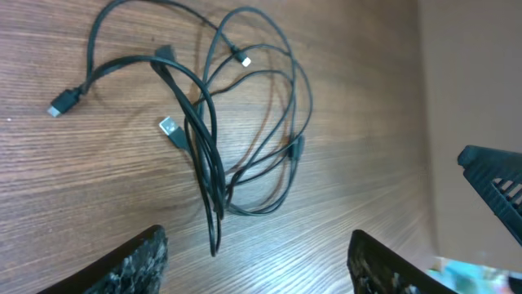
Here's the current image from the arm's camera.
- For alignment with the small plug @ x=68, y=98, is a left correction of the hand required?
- Yes.
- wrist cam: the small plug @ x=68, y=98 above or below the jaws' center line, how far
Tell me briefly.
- Looks like 2.2 centimetres up.
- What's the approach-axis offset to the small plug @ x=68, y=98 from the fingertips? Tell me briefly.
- About 11.0 centimetres.
